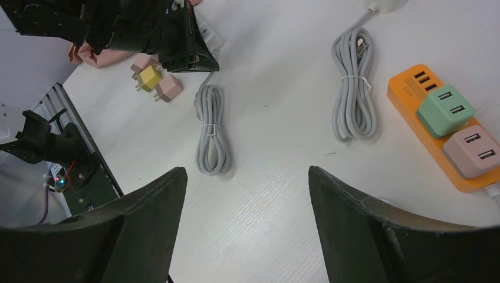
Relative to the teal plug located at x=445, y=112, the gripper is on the left.
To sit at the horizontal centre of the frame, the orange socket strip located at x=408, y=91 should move left.
